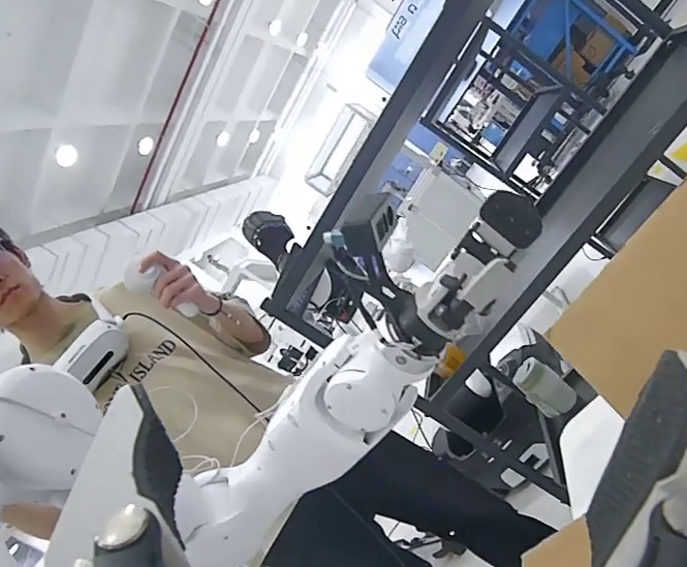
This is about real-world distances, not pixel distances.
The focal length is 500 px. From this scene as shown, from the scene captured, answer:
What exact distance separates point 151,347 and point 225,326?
0.14 meters

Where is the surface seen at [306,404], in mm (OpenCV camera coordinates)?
(-43, 138, 541)

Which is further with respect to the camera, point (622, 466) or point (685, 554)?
point (622, 466)

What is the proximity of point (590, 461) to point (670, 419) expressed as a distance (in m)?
0.62

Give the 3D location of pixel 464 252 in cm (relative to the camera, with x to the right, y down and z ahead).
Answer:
(10.9, -2.3, 45.7)

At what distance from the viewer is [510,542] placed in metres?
0.96

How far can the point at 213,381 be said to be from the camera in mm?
922

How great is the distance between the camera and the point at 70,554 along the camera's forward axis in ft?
0.27

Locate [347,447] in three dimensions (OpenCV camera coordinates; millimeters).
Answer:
(1, 188, 541)

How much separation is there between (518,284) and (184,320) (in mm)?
625

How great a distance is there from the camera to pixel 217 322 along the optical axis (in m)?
1.01

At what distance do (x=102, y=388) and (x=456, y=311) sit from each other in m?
0.71

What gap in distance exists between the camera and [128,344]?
0.93 metres

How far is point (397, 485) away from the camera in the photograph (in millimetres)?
959

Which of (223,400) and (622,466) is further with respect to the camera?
(223,400)

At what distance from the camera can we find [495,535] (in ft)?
3.15

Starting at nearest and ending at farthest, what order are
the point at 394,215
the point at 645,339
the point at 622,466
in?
the point at 622,466, the point at 645,339, the point at 394,215

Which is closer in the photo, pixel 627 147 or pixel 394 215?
pixel 394 215

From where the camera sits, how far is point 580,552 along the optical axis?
288 millimetres

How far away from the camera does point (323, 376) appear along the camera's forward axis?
539mm

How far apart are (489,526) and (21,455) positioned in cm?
85.0

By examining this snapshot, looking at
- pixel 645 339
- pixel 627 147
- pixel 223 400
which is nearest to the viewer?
pixel 645 339

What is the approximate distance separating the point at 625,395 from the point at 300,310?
0.61m
